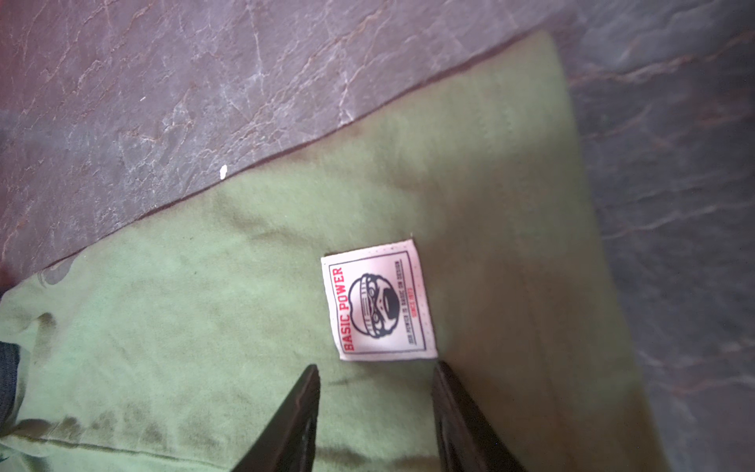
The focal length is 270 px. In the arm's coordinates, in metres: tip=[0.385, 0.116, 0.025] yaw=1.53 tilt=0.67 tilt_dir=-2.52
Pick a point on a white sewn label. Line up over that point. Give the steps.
White sewn label: pixel (378, 300)
Where the gripper would land: (384, 365)
Error right in the picture ~ -0.003 m
Error up in the picture ~ 0.025 m
Picture right, in the arm's axes = (cos(yaw), sin(yaw)) = (cos(1.53), sin(1.53)) = (0.041, 0.999)
Picture up, in the arm's axes = (-sin(yaw), cos(yaw)) = (-0.999, 0.041)
Move = error right * picture right + error up * picture up = -0.003 * (0.041, 0.999) + 0.025 * (-0.999, 0.041) = (-0.025, -0.002) m
Target = tip + move = (0.385, 0.116) + (-0.025, -0.002) = (0.360, 0.114) m
Distance to move = sqrt((-0.025)**2 + (-0.002)**2) = 0.025 m
Lined up before moving (within 0.02 m)? 0.025 >= 0.02, so no
